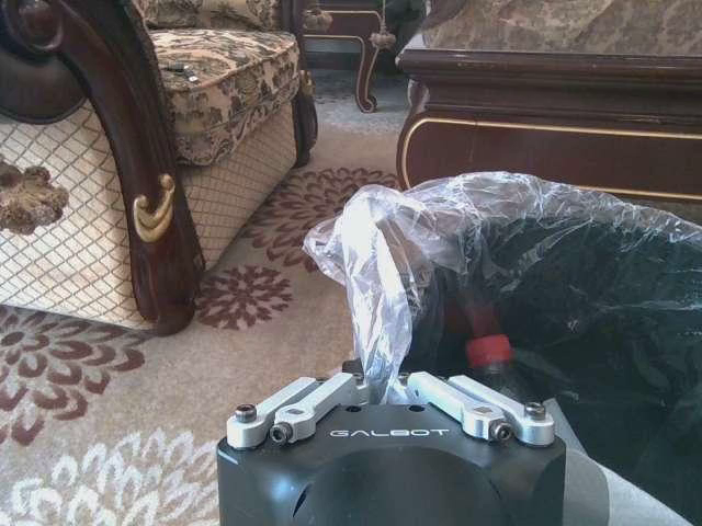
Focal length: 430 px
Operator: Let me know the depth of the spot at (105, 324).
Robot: 35.6 inches
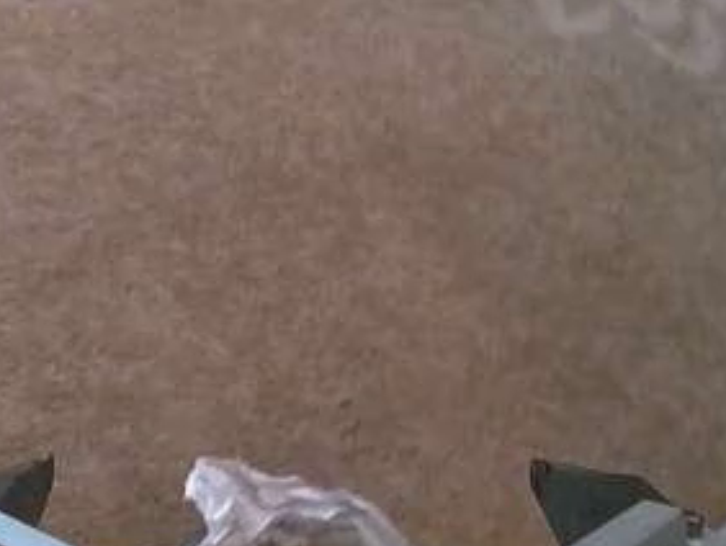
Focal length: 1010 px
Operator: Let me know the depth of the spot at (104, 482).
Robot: 10.4 inches
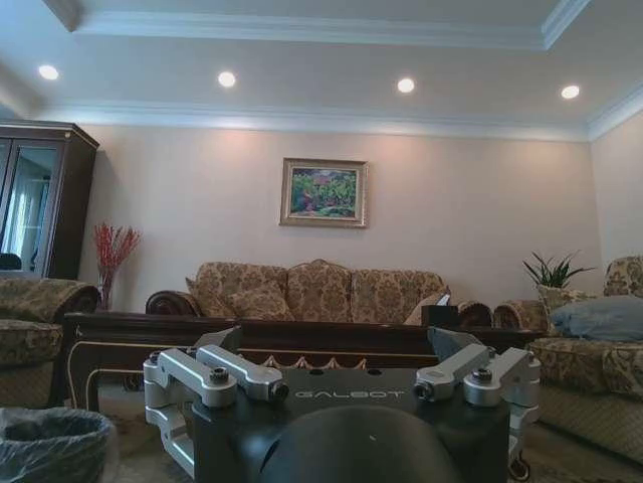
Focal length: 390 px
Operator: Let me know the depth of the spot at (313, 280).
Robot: 128.6 inches
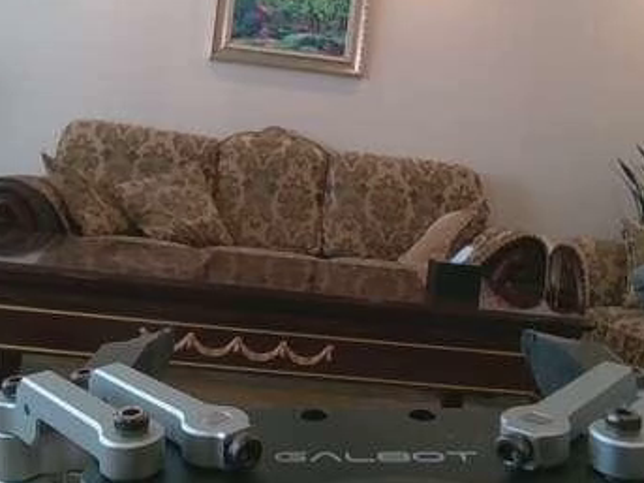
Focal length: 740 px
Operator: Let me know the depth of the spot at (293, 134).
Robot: 145.0 inches
